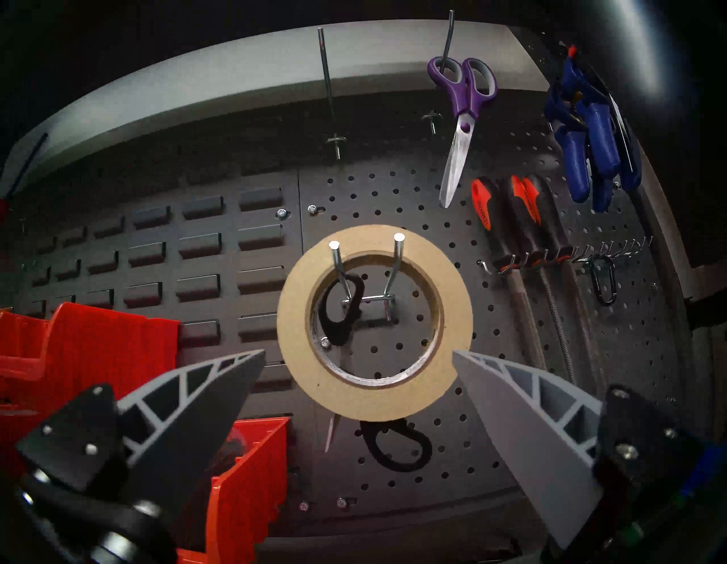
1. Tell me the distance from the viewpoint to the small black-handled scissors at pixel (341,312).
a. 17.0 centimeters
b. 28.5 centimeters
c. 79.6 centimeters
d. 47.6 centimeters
b.
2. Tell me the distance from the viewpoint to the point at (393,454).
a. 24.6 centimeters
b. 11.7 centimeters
a.
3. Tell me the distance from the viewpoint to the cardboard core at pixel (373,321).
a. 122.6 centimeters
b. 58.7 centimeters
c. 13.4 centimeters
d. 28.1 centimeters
d.
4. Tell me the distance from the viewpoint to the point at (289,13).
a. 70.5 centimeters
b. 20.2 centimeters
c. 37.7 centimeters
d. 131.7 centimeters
c.
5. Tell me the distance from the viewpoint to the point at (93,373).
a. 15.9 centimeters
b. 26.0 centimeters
a.
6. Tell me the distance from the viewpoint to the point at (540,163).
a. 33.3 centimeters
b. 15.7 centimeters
a.
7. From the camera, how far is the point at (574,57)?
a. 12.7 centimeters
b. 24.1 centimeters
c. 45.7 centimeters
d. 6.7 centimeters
b.
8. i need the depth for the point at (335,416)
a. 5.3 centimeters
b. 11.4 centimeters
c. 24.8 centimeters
c.
